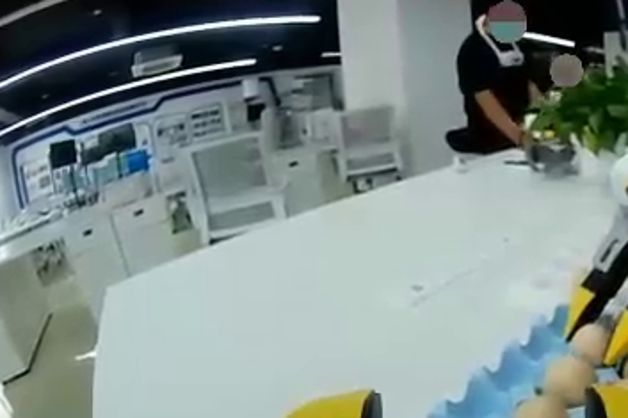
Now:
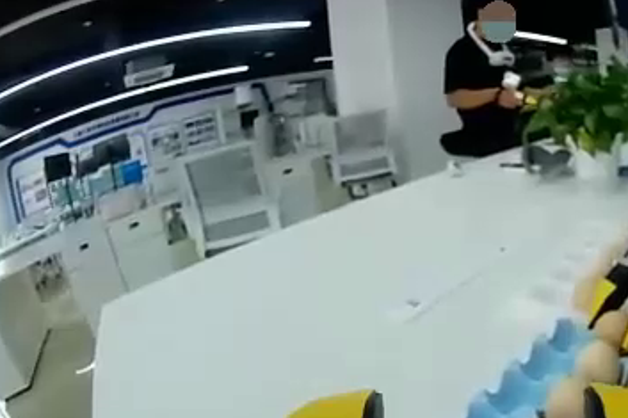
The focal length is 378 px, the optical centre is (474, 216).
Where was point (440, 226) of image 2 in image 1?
[444, 218]
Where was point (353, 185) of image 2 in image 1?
[358, 180]
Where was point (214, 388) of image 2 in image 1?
[218, 366]
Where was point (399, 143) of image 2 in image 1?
[405, 139]
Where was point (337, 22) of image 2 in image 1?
[346, 18]
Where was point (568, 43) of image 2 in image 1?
[576, 45]
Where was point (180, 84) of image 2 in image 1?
[188, 75]
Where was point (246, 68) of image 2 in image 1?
[254, 61]
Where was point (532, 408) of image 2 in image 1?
[531, 385]
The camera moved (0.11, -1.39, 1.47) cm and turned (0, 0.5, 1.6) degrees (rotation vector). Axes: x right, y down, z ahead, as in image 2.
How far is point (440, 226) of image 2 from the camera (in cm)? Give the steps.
Same point in image 1: (444, 218)
Lens distortion: small
Without the rotation = (444, 218) rotated by (0, -0.5, -1.6) degrees = (441, 219)
Disparity in y = 219 - 226 = -7 px, too small to triangulate
Depth ≈ 77.9 cm
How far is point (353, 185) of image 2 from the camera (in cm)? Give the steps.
Same point in image 1: (358, 180)
Lens distortion: small
Without the rotation = (358, 180) rotated by (0, -0.5, -1.6) degrees = (353, 183)
Disparity in y = 183 - 185 = -2 px, too small to triangulate
Depth ≈ 278.7 cm
